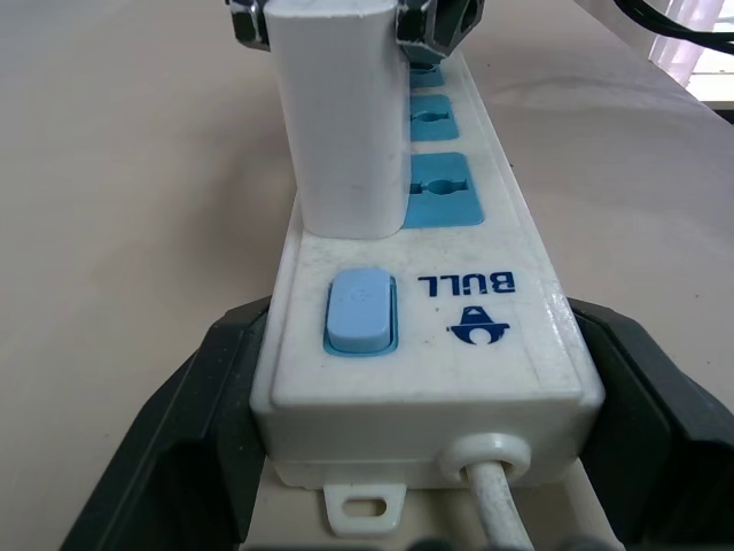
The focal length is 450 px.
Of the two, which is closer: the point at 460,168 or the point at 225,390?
the point at 225,390

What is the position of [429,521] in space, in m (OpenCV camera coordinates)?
(0.012, 0.049, 0.091)

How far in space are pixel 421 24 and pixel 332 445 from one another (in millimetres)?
70

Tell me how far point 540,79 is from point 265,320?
225 millimetres

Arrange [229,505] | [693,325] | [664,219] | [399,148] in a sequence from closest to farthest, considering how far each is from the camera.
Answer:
[229,505] < [399,148] < [693,325] < [664,219]

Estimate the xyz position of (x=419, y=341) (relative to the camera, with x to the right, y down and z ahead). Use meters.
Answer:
(0.009, 0.011, 0.077)

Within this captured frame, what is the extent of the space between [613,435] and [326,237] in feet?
0.21

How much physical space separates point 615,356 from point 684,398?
0.035 feet

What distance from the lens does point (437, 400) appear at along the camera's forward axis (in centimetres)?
7.0

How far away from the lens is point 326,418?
0.07m

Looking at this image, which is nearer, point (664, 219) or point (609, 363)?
point (609, 363)

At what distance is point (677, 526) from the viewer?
6.4cm

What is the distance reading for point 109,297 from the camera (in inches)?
5.15

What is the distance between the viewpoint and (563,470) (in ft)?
0.27

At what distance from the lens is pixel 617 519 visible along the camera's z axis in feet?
0.23

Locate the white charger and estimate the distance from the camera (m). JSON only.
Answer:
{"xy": [341, 125], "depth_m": 0.080}

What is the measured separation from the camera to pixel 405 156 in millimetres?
96

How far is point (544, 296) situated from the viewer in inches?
3.24
